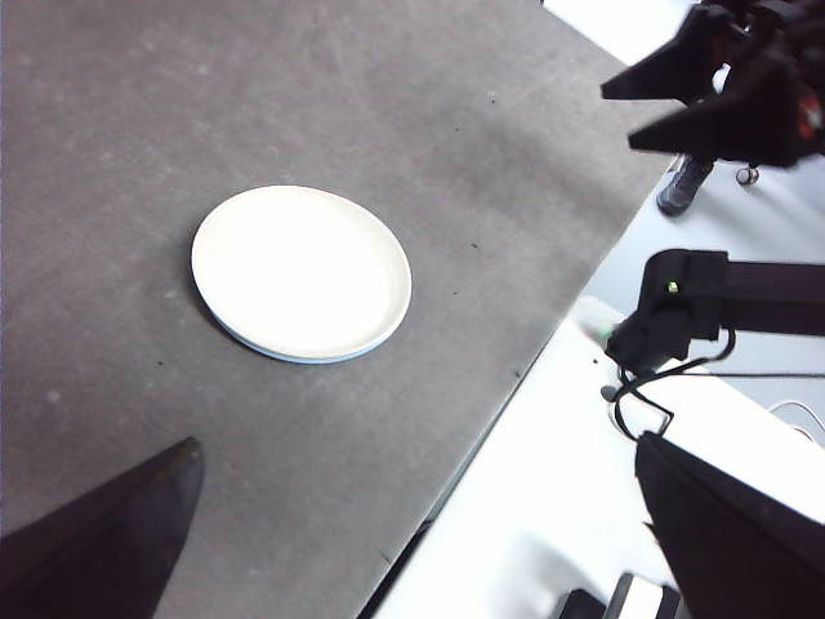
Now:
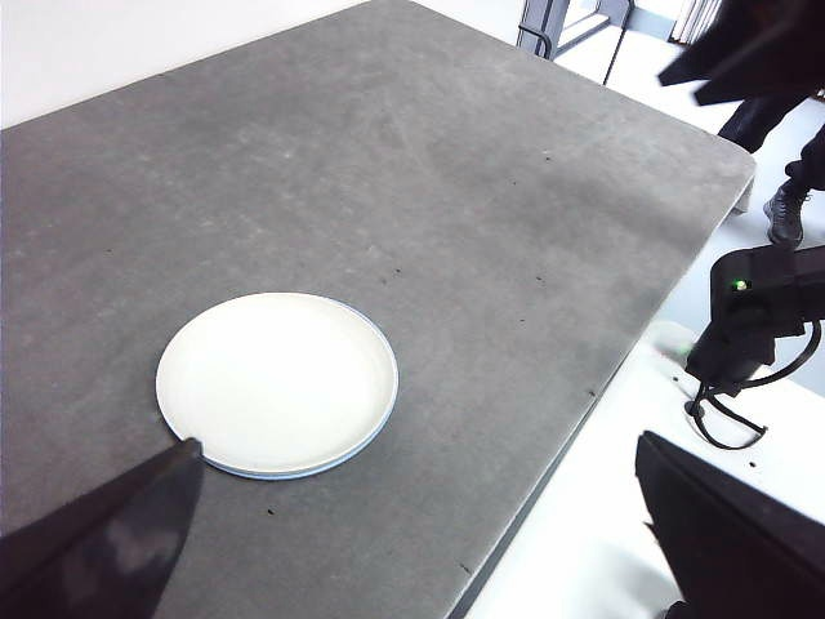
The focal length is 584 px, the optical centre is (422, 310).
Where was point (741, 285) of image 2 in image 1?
[673, 287]
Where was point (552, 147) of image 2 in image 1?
[498, 87]
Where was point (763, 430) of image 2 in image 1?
[672, 414]
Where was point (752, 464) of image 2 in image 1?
hidden
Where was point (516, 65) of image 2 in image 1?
out of view
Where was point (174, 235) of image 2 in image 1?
[66, 168]
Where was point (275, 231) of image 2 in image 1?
[188, 171]
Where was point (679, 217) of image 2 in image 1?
[616, 181]
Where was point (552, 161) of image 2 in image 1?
[497, 105]
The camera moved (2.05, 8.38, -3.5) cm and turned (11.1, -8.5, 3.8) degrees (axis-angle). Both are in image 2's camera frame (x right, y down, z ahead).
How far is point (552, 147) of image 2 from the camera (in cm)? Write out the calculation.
Same point in image 1: (498, 87)
Lens distortion: small
Without the rotation = (498, 87) rotated by (-11.1, 8.5, -3.8) degrees = (571, 198)
Disparity in y = 198 - 147 = 51 px
Pixels from centre = 198 - 310 = -112 px
Depth = (focal length * move down - pixels from centre * move ahead) / disparity = (584 * 8.38 - (-112) * (-3.5)) / 51 = (4893.92 - 392) / 51 = 4501.92 / 51 = 88.3 cm
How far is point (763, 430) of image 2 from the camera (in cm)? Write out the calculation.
Same point in image 1: (672, 414)
Lens distortion: small
Without the rotation = (672, 414) rotated by (-11.1, 8.5, -3.8) degrees = (812, 528)
Disparity in y = 528 - 430 = 98 px
Pixels from centre = 528 - 310 = 218 px
Depth = (focal length * move down - pixels from centre * move ahead) / disparity = (584 * 8.38 - 218 * (-3.5)) / 98 = (4893.92 - (-763)) / 98 = 5656.92 / 98 = 57.7 cm
